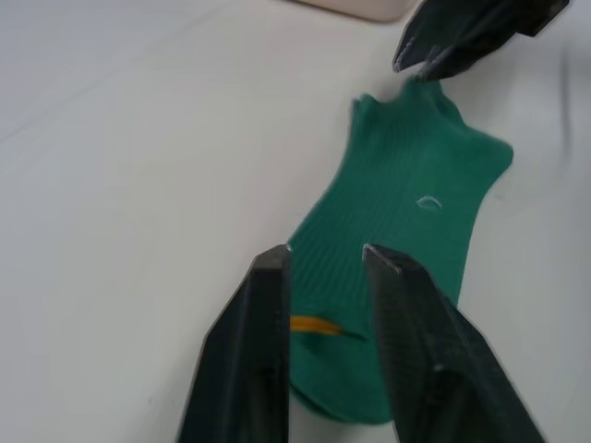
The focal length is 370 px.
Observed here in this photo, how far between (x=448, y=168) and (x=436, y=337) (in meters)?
0.18

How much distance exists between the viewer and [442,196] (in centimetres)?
20.1

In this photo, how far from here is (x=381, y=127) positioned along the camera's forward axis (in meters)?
0.24

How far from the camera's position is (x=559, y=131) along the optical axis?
27.0 cm

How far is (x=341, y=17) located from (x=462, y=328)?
390 millimetres

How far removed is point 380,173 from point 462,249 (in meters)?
0.06

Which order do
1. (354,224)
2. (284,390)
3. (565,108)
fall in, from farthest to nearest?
1. (565,108)
2. (354,224)
3. (284,390)

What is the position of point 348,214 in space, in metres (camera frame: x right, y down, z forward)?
(0.027, -0.003, 0.185)

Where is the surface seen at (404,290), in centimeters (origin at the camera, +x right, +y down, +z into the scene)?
(2.1, 1.4, 7.2)

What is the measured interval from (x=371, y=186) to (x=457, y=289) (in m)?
0.07

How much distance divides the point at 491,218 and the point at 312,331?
146mm

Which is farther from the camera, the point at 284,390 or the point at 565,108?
the point at 565,108

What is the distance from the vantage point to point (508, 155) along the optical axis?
0.752 feet

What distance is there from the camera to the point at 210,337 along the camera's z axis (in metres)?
0.07

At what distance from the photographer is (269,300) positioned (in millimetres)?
70

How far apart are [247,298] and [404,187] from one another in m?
0.15

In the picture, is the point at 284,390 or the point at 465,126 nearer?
the point at 284,390

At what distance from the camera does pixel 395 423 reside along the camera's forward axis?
0.07 m

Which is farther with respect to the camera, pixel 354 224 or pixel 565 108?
pixel 565 108

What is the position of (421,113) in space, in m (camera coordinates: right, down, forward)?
(0.087, -0.073, 0.248)

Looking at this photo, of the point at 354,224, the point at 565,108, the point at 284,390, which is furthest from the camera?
the point at 565,108

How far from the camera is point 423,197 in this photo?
194 mm

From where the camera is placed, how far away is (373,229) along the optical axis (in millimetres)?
177
